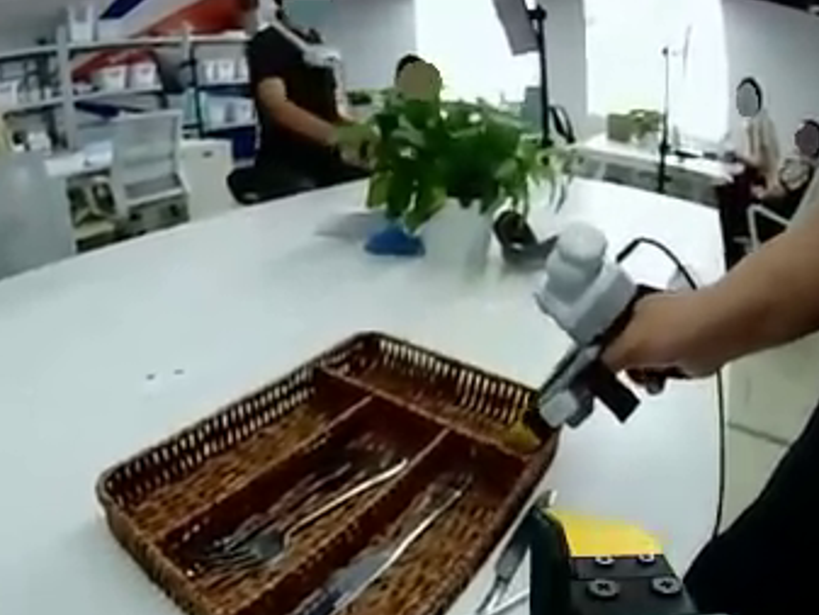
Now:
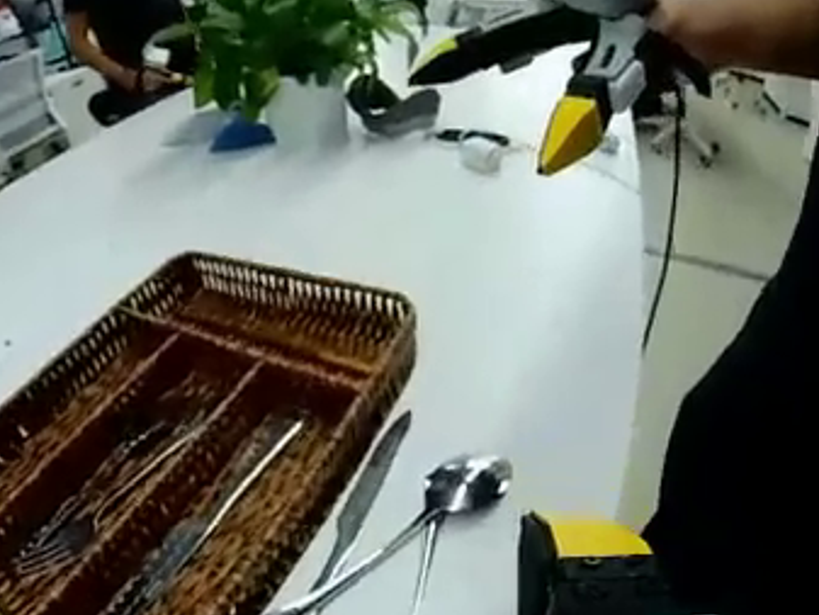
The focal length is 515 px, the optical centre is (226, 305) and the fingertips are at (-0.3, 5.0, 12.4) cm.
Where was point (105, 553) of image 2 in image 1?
[308, 564]
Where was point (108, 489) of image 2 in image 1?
[295, 513]
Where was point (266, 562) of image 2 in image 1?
[439, 589]
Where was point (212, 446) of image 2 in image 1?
[398, 491]
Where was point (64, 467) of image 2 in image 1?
[259, 489]
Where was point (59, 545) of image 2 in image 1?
[246, 553]
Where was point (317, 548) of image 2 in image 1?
[478, 583]
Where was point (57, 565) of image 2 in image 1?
[243, 569]
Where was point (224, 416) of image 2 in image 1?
[414, 469]
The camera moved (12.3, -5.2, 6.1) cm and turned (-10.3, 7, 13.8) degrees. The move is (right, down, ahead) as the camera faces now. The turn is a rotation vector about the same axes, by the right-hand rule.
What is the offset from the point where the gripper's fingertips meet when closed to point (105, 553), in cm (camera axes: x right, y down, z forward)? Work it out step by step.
Same point in image 1: (308, 564)
Lens distortion: too large to triangulate
Depth ≈ 28.1 cm
Right of the camera ≈ -7.3 cm
Down from the camera ≈ 15.0 cm
Offset = (right, down, depth) - fingertips = (-7.3, 15.0, 28.1) - (-0.3, 5.0, 12.4) = (-7.0, 10.0, 15.7) cm
Between the fingers? no
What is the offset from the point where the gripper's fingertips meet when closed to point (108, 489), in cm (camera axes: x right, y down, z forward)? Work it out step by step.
Same point in image 1: (295, 513)
Lens distortion: too large to triangulate
Depth ≈ 35.6 cm
Right of the camera ≈ -8.7 cm
Down from the camera ≈ 13.6 cm
Offset = (right, down, depth) - fingertips = (-8.7, 13.6, 35.6) - (-0.3, 5.0, 12.4) = (-8.4, 8.6, 23.2) cm
Between the fingers? no
